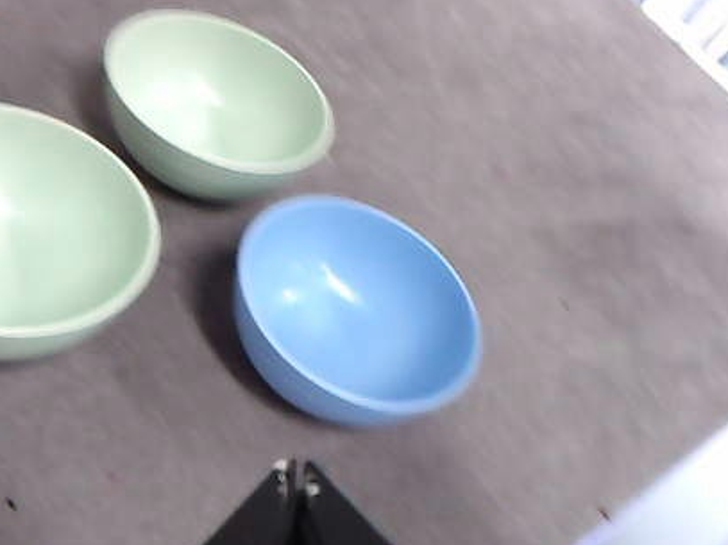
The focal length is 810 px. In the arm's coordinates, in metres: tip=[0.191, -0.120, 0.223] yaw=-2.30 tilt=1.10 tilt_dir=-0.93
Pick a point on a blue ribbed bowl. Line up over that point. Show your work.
Blue ribbed bowl: pixel (358, 308)
Where the gripper would land: below the image
Error right in the image ≈ 0.121 m
Error up in the image ≈ 0.256 m
Image right, in the arm's axes = (cos(yaw), sin(yaw)) = (cos(-2.30), sin(-2.30)) = (-0.666, -0.746)
Image up, in the arm's axes = (-sin(yaw), cos(yaw)) = (0.746, -0.666)
Move = error right × image right + error up × image up = 0.121 × (-0.666, -0.746) + 0.256 × (0.746, -0.666) = (0.110, -0.261) m
Goal = tip + move = (0.191, -0.120) + (0.110, -0.261) = (0.301, -0.381) m
Distance to move = √(0.110² + (-0.261)²) = 0.283 m
Lined up already (within 0.02 m)? 0.283 ≥ 0.02, so no
